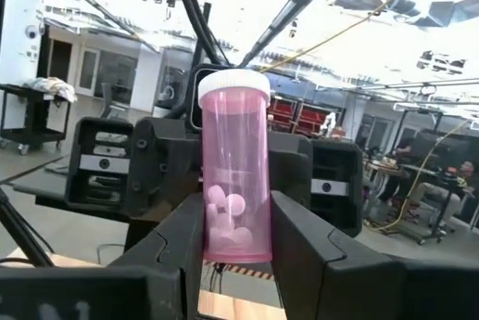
Please report the distance between the lens and the pink bottle located at (233,88). No need to be exact.
4 in.
